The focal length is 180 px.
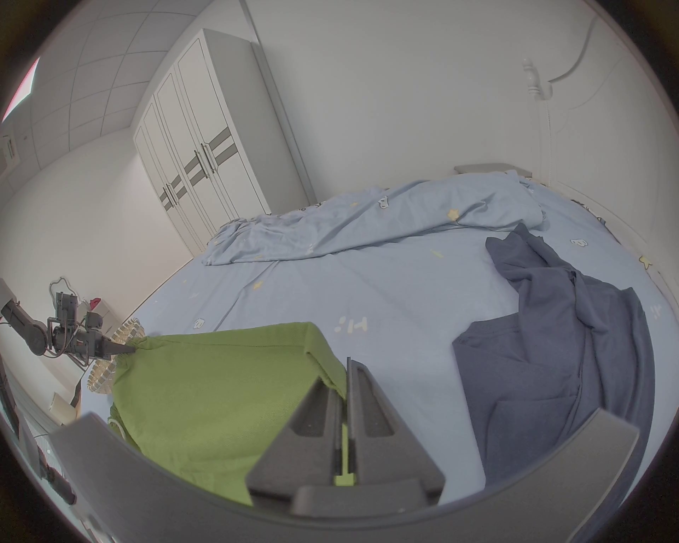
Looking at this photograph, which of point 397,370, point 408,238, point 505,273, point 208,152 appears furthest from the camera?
point 208,152

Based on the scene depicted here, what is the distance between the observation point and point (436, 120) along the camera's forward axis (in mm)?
909

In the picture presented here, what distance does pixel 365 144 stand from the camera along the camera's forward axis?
1156mm

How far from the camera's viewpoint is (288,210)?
1.31 metres

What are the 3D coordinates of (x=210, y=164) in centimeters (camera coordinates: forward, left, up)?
(103.8, 93.1, 77.3)

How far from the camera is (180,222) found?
1.56m

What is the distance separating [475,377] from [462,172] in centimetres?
115.7

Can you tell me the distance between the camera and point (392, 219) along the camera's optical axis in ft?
1.46

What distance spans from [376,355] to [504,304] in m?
0.20

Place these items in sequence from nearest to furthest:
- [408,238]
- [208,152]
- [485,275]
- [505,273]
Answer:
[505,273] < [485,275] < [408,238] < [208,152]

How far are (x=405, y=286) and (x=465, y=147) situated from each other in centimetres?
133.3

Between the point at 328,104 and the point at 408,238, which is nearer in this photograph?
the point at 408,238

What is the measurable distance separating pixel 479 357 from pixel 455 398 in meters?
0.06

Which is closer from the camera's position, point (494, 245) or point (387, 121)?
point (494, 245)

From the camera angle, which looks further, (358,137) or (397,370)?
(358,137)

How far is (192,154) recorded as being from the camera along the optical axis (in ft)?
3.33

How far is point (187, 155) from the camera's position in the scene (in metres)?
1.03

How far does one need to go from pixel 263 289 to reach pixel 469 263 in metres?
0.46

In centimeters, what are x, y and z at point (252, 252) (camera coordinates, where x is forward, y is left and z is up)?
(63.4, 31.8, 6.9)

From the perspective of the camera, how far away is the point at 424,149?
105.3 centimetres

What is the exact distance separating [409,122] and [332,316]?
53.84 inches

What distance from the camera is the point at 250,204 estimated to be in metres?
1.17

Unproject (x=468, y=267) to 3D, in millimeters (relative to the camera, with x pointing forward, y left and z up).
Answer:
(289, -235, 8)
